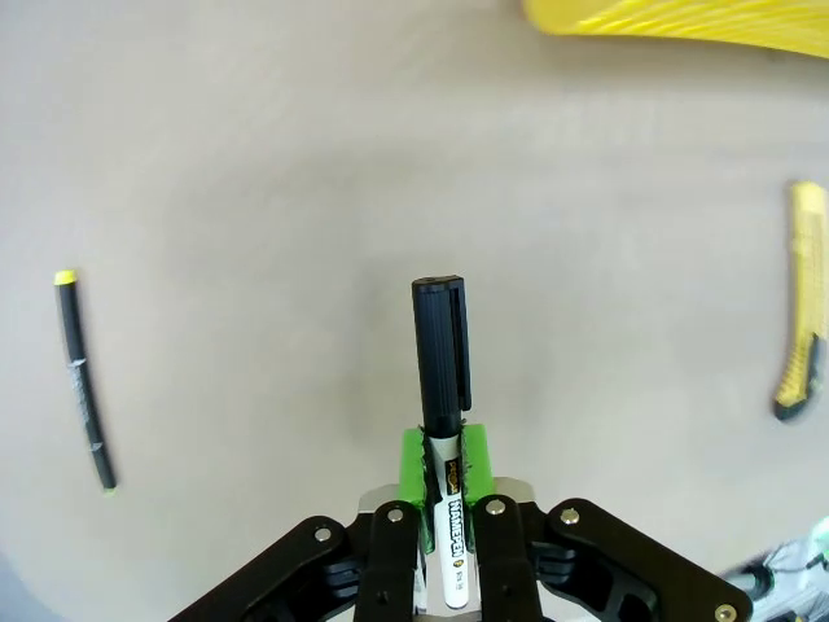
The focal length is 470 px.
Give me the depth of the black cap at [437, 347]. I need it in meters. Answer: 0.131 m from the camera.
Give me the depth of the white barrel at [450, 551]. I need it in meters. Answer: 0.146 m from the camera.
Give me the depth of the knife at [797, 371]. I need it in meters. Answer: 0.207 m from the camera.
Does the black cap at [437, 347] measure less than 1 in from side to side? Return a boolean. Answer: True
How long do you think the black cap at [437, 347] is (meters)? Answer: Looks like 0.047 m.
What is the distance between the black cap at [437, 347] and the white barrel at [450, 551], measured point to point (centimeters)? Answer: Just about 7.3 cm.
